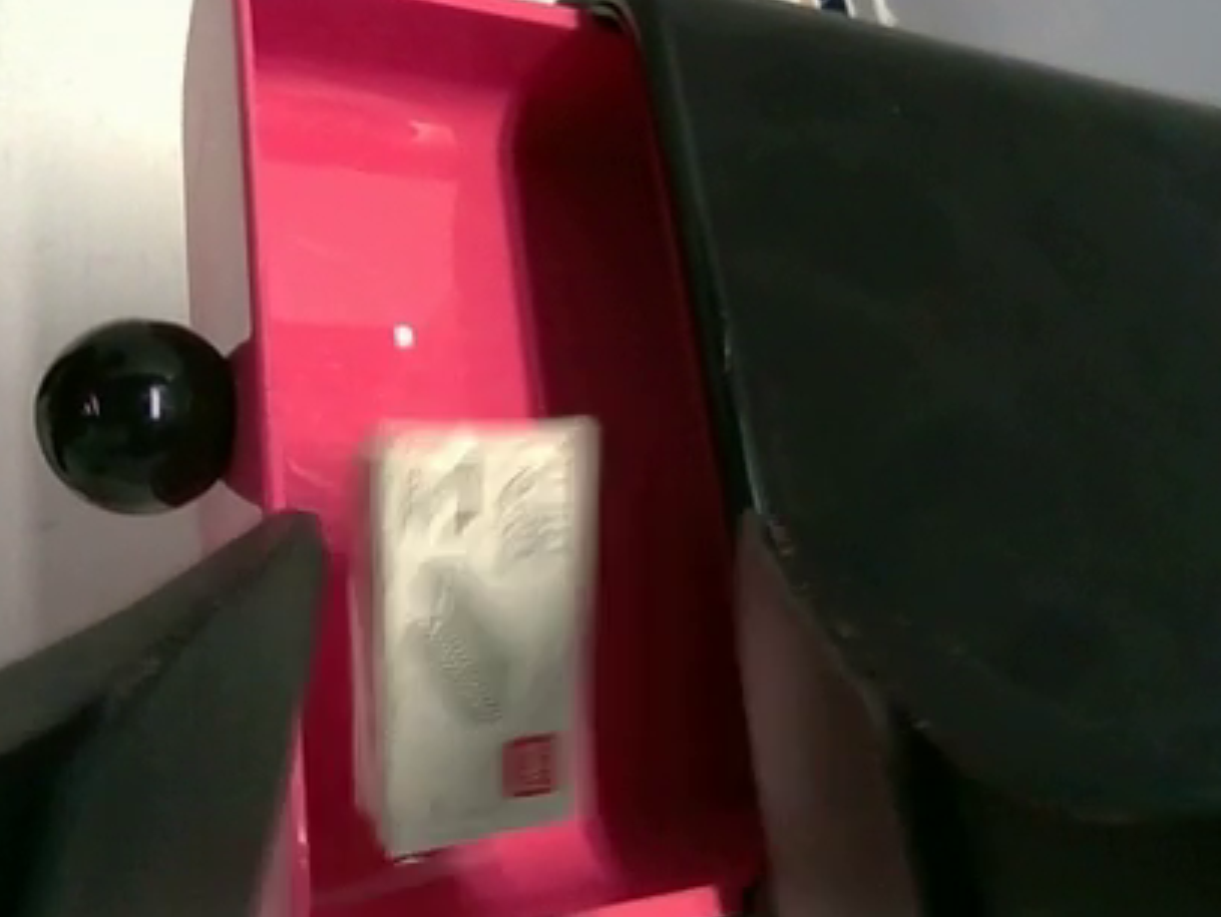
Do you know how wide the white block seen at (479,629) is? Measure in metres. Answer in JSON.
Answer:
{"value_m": 0.032}
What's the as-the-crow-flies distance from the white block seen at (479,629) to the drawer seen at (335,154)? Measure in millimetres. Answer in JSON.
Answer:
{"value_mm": 114}
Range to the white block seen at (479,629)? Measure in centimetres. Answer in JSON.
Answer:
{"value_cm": 16.5}
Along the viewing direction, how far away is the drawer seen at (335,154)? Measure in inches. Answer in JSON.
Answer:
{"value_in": 9.3}
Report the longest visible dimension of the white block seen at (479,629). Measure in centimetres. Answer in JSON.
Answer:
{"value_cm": 5.9}
